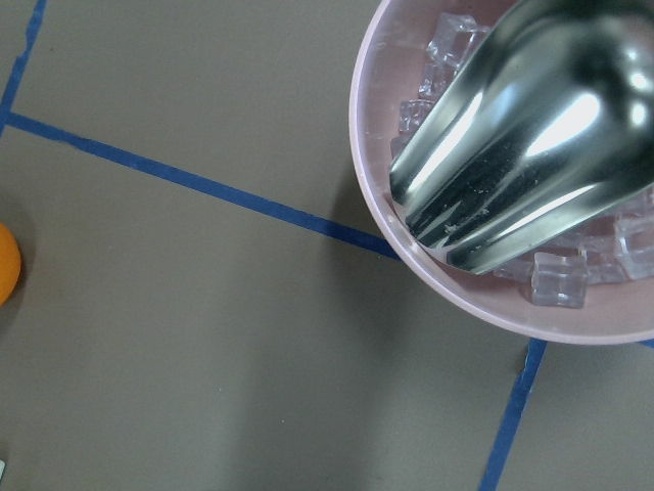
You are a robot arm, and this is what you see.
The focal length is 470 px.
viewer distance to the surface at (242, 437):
31.3 cm.
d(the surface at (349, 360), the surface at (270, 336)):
5.5 cm.
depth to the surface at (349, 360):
30.5 cm.
